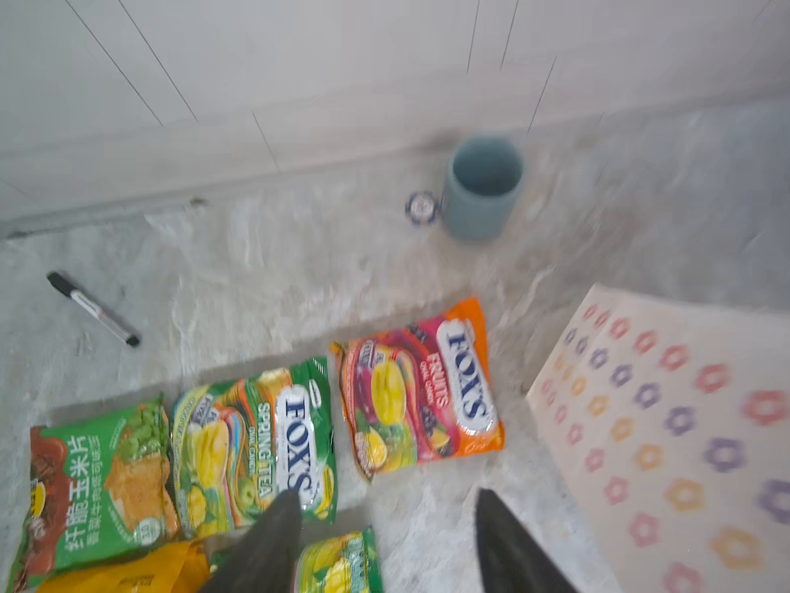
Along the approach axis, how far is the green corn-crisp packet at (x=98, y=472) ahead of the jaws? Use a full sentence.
Counting only the direction the gripper points, the green corn-crisp packet at (x=98, y=472) is ahead of the jaw tips by 15.2cm.
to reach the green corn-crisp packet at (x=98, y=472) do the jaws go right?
No.
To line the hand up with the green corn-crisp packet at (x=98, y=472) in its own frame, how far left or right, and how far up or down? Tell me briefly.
You'd move 26.1cm left and 16.6cm down.
